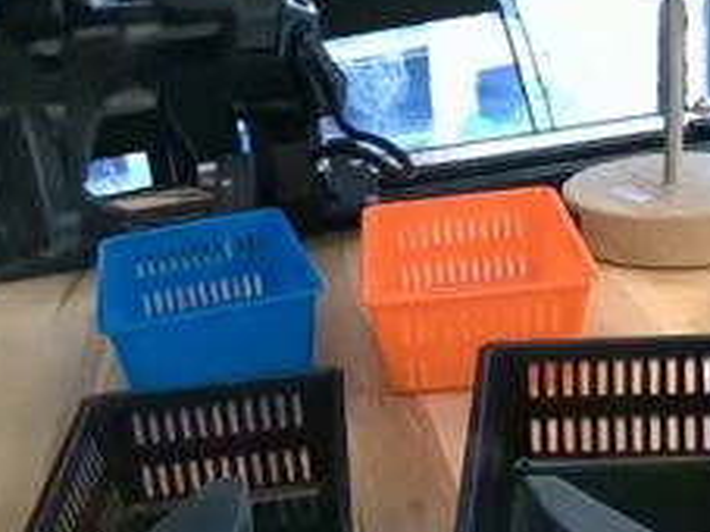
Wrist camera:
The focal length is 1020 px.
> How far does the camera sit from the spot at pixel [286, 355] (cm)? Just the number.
51.2
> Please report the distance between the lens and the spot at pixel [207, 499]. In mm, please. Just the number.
95
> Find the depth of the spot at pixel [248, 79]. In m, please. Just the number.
0.711
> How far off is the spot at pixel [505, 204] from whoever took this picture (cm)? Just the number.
63.0
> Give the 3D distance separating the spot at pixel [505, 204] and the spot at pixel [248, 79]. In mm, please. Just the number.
205
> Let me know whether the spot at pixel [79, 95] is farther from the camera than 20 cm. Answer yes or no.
Yes.
